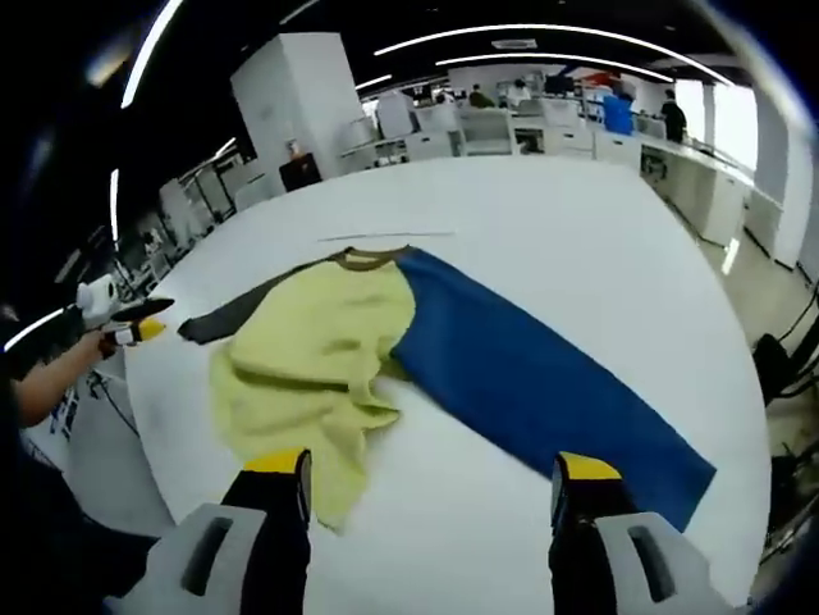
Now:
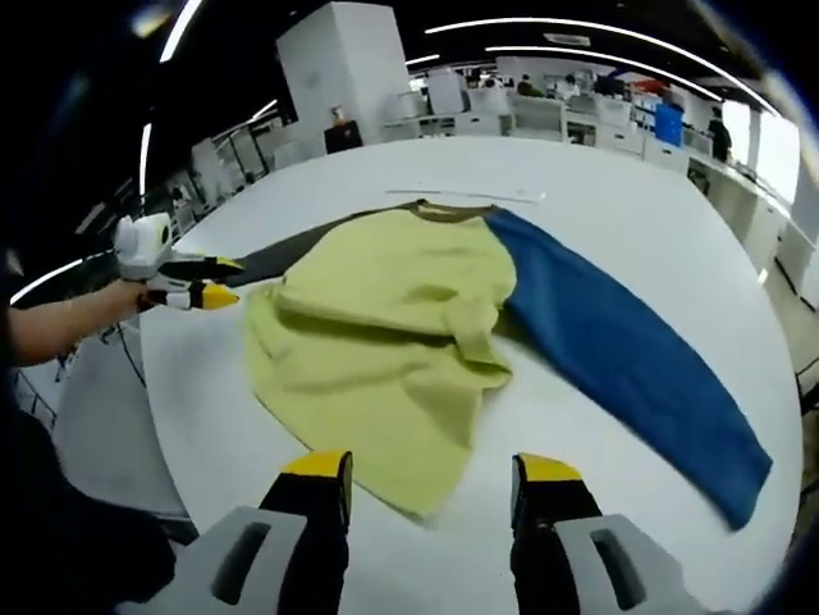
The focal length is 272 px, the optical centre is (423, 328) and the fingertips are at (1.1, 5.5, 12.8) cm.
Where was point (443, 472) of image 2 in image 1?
[347, 492]
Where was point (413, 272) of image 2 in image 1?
[331, 325]
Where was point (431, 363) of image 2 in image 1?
[335, 407]
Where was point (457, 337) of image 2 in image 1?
[349, 386]
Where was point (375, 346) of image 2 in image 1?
[302, 394]
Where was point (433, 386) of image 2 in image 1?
[337, 426]
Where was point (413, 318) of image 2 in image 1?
[323, 370]
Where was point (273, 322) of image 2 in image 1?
[231, 377]
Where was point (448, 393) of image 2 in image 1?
[343, 433]
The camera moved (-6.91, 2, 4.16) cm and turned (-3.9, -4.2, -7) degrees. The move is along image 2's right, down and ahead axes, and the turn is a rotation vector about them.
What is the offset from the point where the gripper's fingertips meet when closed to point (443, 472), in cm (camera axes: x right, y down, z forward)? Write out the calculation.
Match in image 1: (347, 492)
Lens distortion: too large to triangulate
Estimated depth ~ 13.9 cm
Right of the camera ~ 1.1 cm
Down from the camera ~ 8.1 cm
From the fingertips = (right, down, depth) - fingertips = (1.1, 8.1, 13.9) - (1.1, 5.5, 12.8) = (0.0, 2.6, 1.1) cm
Would closing now pinch that exact spot? no
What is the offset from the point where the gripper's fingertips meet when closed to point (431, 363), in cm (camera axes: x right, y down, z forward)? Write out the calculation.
Match in image 1: (335, 407)
Lens distortion: too large to triangulate
Estimated depth ~ 18.5 cm
Right of the camera = (x - centre x) * depth / focal length = (431 - 423) * 18.5 / 272 = 0.5 cm
Down from the camera = (y - centre y) * depth / focal length = (363 - 328) * 18.5 / 272 = 2.4 cm
From the fingertips = (right, down, depth) - fingertips = (0.5, 2.4, 18.5) - (1.1, 5.5, 12.8) = (-0.6, -3.1, 5.7) cm
Would closing now pinch that exact spot? no
